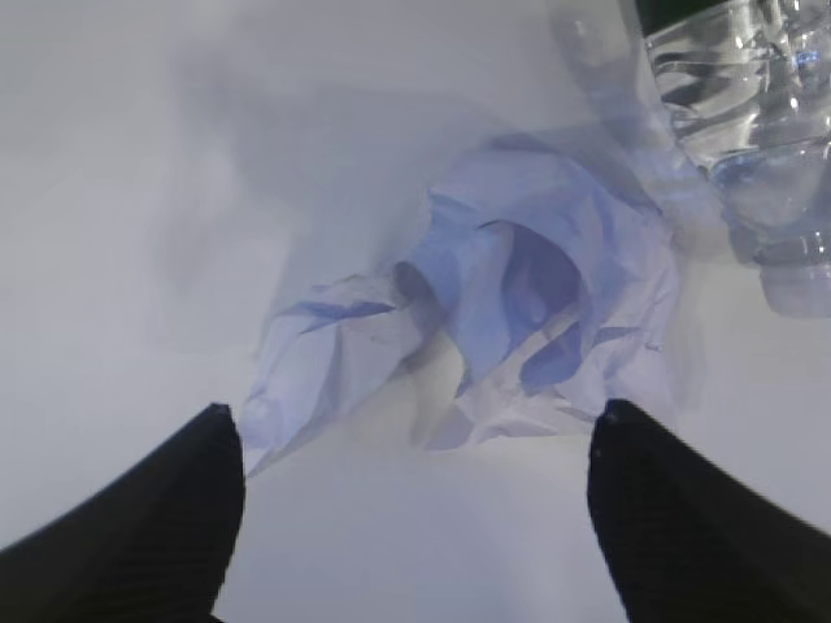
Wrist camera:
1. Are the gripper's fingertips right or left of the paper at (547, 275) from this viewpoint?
Left
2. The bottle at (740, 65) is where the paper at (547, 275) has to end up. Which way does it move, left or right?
Right
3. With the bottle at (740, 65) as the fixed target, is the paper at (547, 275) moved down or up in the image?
Up
